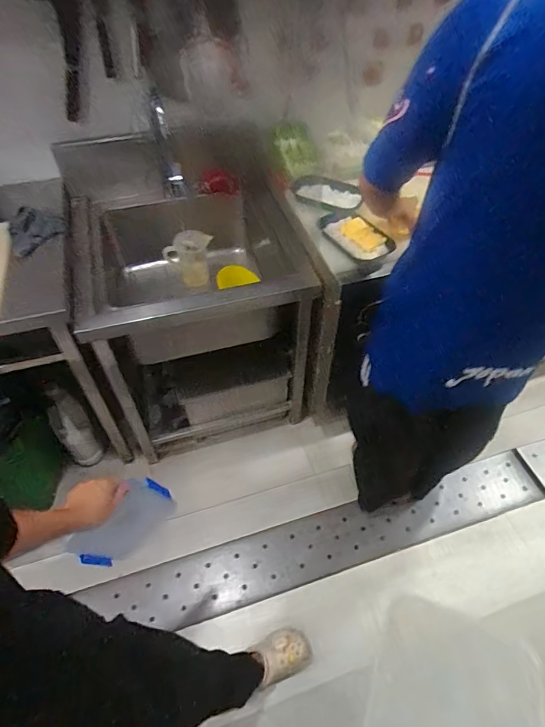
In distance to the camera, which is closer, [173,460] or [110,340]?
[110,340]

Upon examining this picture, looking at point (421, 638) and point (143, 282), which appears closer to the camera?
point (421, 638)

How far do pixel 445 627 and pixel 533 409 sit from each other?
3.313ft

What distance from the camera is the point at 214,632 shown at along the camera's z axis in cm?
125.3

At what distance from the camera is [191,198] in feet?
4.688

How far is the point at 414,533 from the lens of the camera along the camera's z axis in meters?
1.431

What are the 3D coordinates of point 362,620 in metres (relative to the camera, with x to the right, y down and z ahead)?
(0.273, 0.783, 1.261)

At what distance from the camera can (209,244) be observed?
60.75 inches

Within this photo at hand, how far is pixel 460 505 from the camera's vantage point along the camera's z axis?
4.902 ft

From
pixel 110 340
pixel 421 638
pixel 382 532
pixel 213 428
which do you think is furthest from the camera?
pixel 213 428

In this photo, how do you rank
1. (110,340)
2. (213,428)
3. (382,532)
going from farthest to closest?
(213,428), (382,532), (110,340)

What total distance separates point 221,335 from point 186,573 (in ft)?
2.577

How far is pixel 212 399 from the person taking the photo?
4.801 ft

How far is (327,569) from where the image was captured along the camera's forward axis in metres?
1.358

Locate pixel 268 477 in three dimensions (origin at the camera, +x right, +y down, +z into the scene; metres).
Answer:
(-0.014, 0.426, 1.548)

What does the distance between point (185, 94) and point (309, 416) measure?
113.3cm

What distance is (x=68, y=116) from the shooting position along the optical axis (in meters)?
1.160

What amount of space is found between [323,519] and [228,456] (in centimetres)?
42.3

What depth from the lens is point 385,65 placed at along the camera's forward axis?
1320 millimetres

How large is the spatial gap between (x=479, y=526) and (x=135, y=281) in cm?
149.7

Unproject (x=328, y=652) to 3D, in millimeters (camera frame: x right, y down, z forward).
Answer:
(165, 851, 1218)

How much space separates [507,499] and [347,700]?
2.842 ft

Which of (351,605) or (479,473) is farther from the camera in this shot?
(479,473)
